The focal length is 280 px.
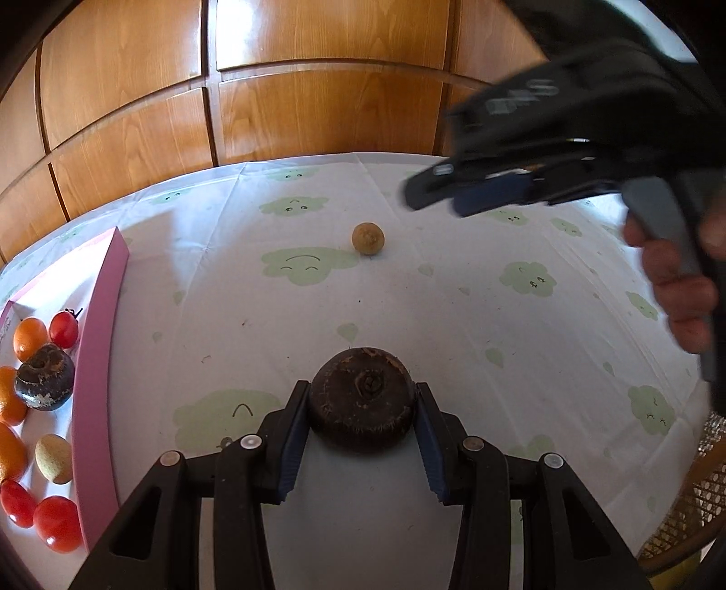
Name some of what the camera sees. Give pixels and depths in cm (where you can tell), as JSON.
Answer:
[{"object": "wicker chair", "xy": [694, 513]}, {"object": "small tan fruit", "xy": [368, 238], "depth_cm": 19.0}, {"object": "pink tray", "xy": [98, 341]}]

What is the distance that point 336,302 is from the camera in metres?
0.165

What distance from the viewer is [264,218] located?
232 mm

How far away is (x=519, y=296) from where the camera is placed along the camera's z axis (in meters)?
0.181

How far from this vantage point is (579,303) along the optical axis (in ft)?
0.597

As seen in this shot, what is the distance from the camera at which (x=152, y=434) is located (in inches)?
3.76

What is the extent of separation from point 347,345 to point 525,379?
0.100m

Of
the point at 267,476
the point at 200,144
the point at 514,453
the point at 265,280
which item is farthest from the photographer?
the point at 200,144

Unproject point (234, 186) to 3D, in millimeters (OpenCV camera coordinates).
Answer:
(-152, -156, 285)

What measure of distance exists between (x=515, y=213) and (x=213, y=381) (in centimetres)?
34.4

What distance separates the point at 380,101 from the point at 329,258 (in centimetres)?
34.4

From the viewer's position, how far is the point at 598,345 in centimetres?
15.1

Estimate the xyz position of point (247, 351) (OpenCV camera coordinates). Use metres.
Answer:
(-0.059, 0.019, 0.135)

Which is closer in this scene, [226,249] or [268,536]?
[268,536]

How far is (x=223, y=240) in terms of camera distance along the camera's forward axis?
20.5 cm

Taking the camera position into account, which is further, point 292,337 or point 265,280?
point 265,280

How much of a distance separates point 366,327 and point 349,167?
0.272 m

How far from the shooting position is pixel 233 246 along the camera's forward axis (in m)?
0.201
